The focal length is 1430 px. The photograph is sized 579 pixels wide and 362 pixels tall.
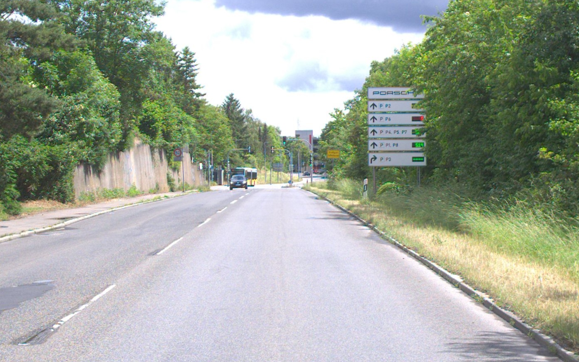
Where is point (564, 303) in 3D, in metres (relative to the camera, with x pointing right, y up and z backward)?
(2.75, -1.22, -14.22)

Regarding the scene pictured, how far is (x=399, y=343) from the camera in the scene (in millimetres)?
12604

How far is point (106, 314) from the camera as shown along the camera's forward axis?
14503 mm

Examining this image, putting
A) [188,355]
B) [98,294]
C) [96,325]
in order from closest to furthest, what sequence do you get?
[188,355] → [96,325] → [98,294]

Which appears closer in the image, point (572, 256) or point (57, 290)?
point (57, 290)

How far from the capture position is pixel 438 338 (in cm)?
1294

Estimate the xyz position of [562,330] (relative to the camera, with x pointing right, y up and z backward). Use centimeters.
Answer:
(240, -131, -1253)

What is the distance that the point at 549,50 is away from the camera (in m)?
32.8

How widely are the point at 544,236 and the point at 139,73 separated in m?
54.4

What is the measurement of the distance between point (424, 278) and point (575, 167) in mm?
10963

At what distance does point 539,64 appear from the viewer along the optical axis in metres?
33.1

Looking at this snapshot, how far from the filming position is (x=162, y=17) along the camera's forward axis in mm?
75700

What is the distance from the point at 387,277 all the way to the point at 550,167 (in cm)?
1642

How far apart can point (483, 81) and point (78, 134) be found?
20.5 m

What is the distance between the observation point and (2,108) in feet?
139

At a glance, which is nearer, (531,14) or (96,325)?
(96,325)

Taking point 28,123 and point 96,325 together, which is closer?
point 96,325

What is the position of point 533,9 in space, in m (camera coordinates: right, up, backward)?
(6.25, 4.34, -36.44)

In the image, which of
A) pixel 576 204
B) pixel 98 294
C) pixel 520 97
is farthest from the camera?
pixel 520 97

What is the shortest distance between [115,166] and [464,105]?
2820cm

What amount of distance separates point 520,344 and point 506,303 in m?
2.85

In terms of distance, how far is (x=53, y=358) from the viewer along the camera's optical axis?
11297mm

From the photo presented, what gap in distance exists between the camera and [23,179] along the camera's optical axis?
152 feet
